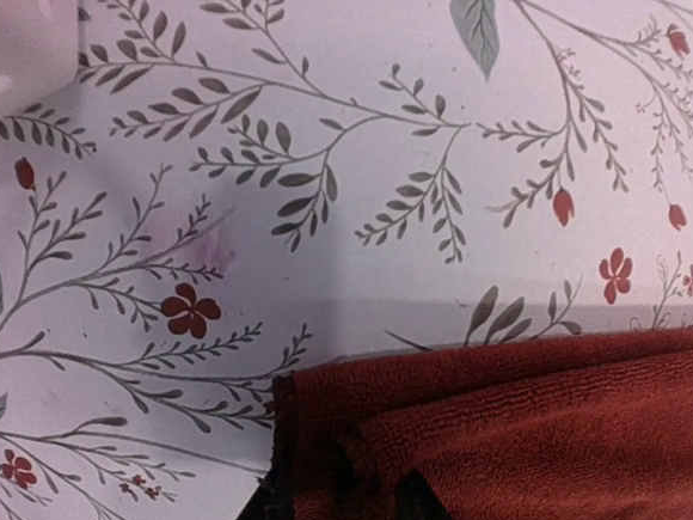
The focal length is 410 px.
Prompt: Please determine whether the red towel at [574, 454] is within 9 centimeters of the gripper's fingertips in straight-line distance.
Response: yes

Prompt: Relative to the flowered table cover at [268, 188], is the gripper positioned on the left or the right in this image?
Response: right

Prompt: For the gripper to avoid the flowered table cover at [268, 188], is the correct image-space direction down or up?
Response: down

